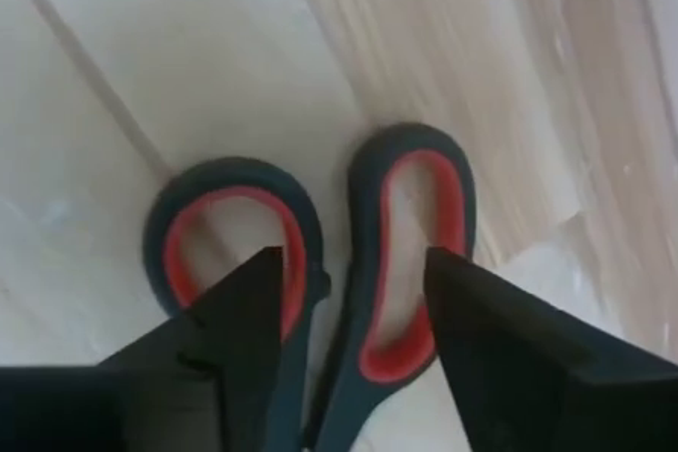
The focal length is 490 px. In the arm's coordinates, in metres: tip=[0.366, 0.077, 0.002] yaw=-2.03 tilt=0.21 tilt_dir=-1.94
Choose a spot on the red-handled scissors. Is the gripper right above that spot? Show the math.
Red-handled scissors: at (406, 247)
Where the gripper would land: (347, 246)
Gap right in the picture ≈ 0.017 m
Gap up in the picture ≈ -0.002 m
Picture right, in the arm's axes = (cos(yaw), sin(yaw)) = (cos(-2.03), sin(-2.03)) = (-0.443, -0.896)
Picture up, in the arm's axes = (-sin(yaw), cos(yaw)) = (0.896, -0.443)
Move = gap right × picture right + gap up × picture up = 0.017 × (-0.443, -0.896) + (-0.002) × (0.896, -0.443) = (-0.009, -0.014) m
Goal = tip + move = (0.366, 0.077) + (-0.009, -0.014) = (0.357, 0.063) m
Length of the move = √((-0.009)² + (-0.014)²) = 0.017 m
Lined up (within 0.02 m)? 0.017 < 0.02, so yes
